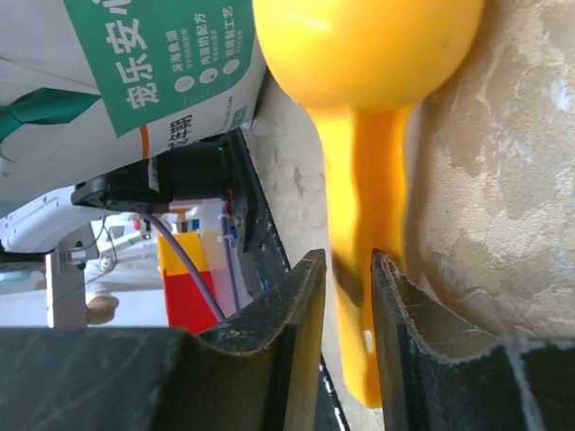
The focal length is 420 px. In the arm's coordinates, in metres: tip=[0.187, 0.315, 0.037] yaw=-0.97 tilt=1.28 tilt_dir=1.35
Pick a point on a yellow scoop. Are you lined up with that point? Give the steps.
Yellow scoop: at (365, 34)
Spot straight below the gripper: (343, 281)
Error right in the picture ~ 0.051 m
Error up in the picture ~ 0.067 m
Picture right, in the arm's axes = (cos(yaw), sin(yaw)) = (cos(-0.97), sin(-0.97)) = (0.565, -0.825)
Picture up, in the arm's axes = (-sin(yaw), cos(yaw)) = (0.825, 0.565)
Move = error right * picture right + error up * picture up = 0.051 * (0.565, -0.825) + 0.067 * (0.825, 0.565) = (0.084, -0.004) m
Goal = tip + move = (0.187, 0.315) + (0.084, -0.004) = (0.271, 0.311) m
Length of the move = sqrt(0.084**2 + (-0.004)**2) = 0.084 m
Lined up (within 0.02 m)? 0.084 >= 0.02, so no
